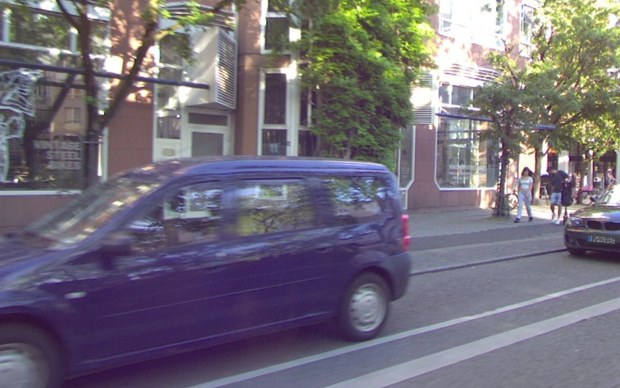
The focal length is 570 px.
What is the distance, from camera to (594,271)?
27.8 ft

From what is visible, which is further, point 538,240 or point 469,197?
point 469,197

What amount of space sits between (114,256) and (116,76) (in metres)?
7.11

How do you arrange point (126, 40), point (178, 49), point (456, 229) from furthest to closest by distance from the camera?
1. point (456, 229)
2. point (126, 40)
3. point (178, 49)

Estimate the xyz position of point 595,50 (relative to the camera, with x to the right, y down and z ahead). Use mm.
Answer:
(11033, -5356, 21405)

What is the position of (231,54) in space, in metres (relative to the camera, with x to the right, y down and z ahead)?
(-1.87, -3.19, 13.48)

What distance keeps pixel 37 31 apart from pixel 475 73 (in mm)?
14391

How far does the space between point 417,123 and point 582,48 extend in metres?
8.81

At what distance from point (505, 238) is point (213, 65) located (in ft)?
23.6

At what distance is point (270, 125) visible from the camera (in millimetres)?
13783

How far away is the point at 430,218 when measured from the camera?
16.0 meters

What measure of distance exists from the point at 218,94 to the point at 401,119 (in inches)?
213

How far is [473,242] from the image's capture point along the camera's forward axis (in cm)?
1102

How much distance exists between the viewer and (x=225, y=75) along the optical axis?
42.9ft

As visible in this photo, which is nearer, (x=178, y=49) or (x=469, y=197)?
(x=178, y=49)

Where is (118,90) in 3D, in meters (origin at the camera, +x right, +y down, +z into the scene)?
(-3.42, -1.79, 10.21)

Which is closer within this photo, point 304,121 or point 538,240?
point 538,240

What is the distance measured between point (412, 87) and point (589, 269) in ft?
30.6

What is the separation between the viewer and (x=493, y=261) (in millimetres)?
9453

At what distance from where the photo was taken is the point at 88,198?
4.84 meters

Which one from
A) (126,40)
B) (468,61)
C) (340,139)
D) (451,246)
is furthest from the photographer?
(468,61)

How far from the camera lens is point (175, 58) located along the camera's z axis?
13.8 meters

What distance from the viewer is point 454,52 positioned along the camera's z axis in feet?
64.2
